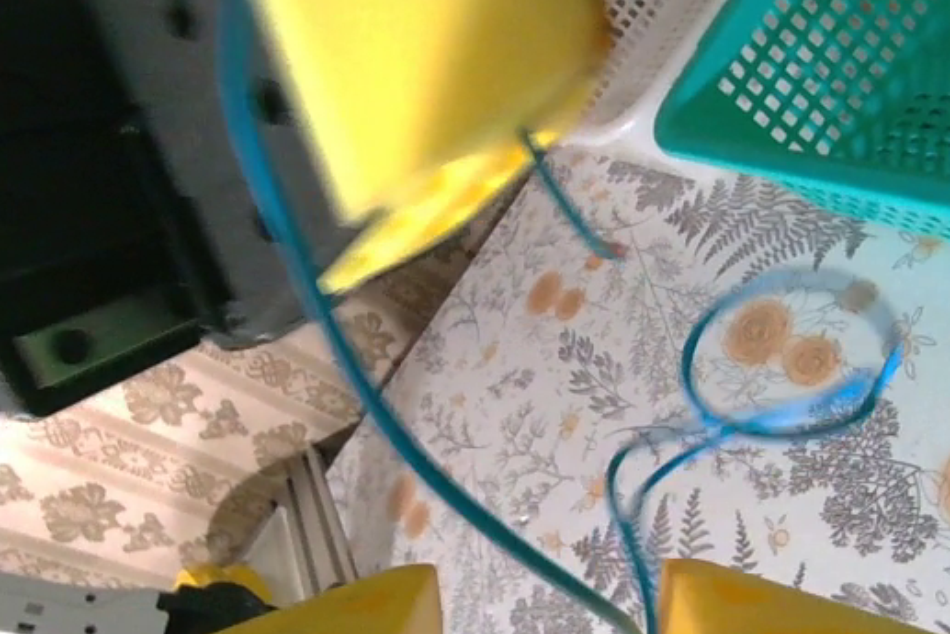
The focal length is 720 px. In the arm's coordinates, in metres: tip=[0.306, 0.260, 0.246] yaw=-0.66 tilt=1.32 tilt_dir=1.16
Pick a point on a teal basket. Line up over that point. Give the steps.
Teal basket: at (910, 61)
Where the gripper would land: below the image
Error right in the image ≈ 0.089 m
Error up in the image ≈ 0.340 m
Image right, in the arm's axes = (cos(yaw), sin(yaw)) = (cos(-0.66), sin(-0.66)) = (0.790, -0.613)
Image up, in the arm's axes = (-sin(yaw), cos(yaw)) = (0.613, 0.790)
Move = error right × image right + error up × image up = 0.089 × (0.790, -0.613) + 0.340 × (0.613, 0.790) = (0.279, 0.214) m
Target = tip + move = (0.306, 0.260) + (0.279, 0.214) = (0.585, 0.474) m
Length of the move = √(0.279² + 0.214²) = 0.352 m
Lined up before the move (within 0.02 m)? 0.352 ≥ 0.02, so no
